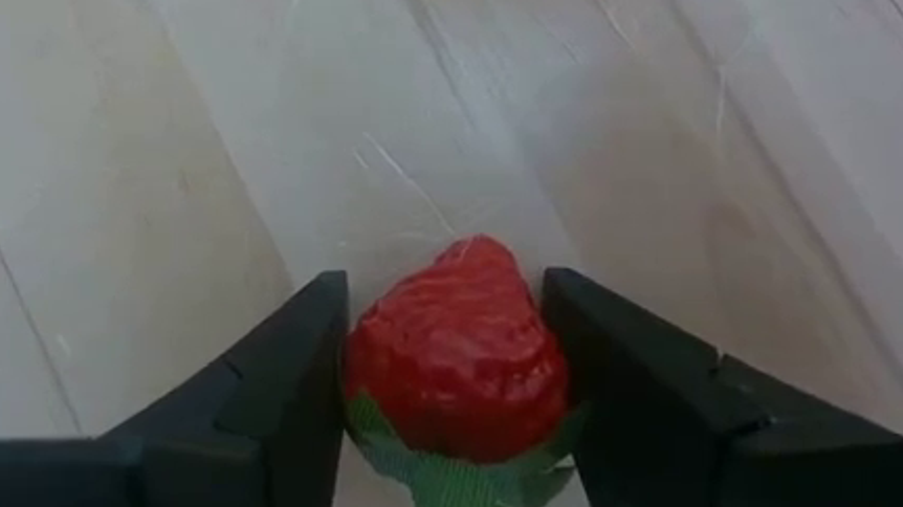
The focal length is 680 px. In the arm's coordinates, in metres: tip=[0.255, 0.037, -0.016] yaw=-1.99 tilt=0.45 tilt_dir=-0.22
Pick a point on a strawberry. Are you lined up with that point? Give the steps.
Strawberry: pixel (455, 361)
Where the gripper would land: (449, 293)
Offset right in the image: about 0.001 m
Offset up in the image: about -0.006 m
Image right, in the arm's axes = (cos(yaw), sin(yaw)) = (cos(-1.99), sin(-1.99)) = (-0.407, -0.913)
Image up, in the arm's axes = (-sin(yaw), cos(yaw)) = (0.913, -0.407)
Move = offset right * image right + offset up * image up = 0.001 * (-0.407, -0.913) + (-0.006) * (0.913, -0.407) = (-0.006, 0.002) m
Goal = tip + move = (0.255, 0.037) + (-0.006, 0.002) = (0.249, 0.039) m
Length of the move = sqrt((-0.006)^2 + 0.002^2) = 0.006 m
Lined up (within 0.02 m)? 0.006 < 0.02, so yes
